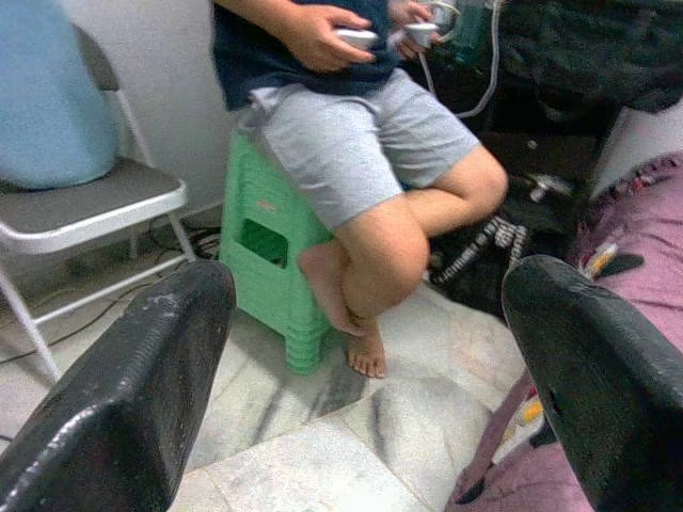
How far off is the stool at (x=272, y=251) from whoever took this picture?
40.7 in
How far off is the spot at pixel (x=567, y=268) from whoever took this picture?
3.6 in
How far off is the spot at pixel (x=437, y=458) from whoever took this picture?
36.5 in
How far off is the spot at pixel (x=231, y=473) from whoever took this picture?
33.6 in
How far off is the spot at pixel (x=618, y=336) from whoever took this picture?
2.6 in
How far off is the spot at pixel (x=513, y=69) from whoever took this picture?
44.7 in
